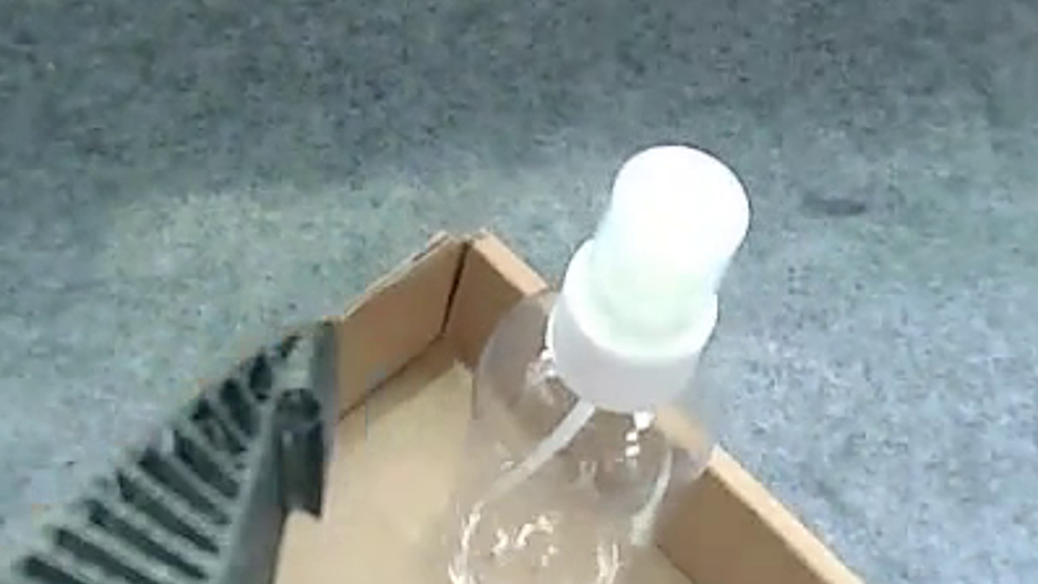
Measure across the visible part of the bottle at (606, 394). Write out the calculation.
True size ≈ 3.9 cm
Edges: (475, 371), (702, 411)
Size in the image = √((702 − 475)² + (411 − 371)²) = 230 px
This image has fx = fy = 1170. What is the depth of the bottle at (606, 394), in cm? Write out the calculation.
Distance = focal length × true size ÷ size in the image = 1170 × 3.9 ÷ 230 = 19.8 cm
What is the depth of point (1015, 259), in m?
0.328
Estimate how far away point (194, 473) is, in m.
0.105
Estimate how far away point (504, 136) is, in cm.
34.3
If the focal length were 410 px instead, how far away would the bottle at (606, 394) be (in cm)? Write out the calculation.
Distance = focal length × true size ÷ size in the image = 410 × 3.9 ÷ 230 = 7.0 cm
